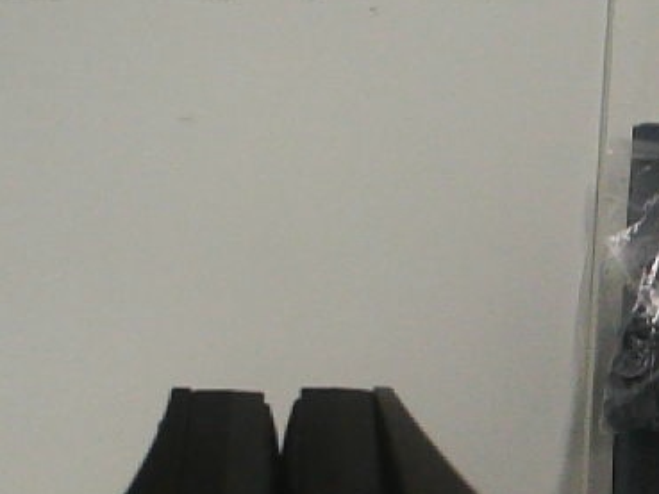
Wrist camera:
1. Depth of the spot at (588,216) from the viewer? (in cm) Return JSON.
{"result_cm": 85.4}
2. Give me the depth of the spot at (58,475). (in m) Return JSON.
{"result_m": 0.829}
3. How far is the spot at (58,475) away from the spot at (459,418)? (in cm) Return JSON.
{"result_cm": 38.1}
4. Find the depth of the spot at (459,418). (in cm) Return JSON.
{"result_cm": 85.0}
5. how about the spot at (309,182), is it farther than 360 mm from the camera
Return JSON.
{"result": true}
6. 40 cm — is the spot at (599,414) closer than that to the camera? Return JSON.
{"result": false}
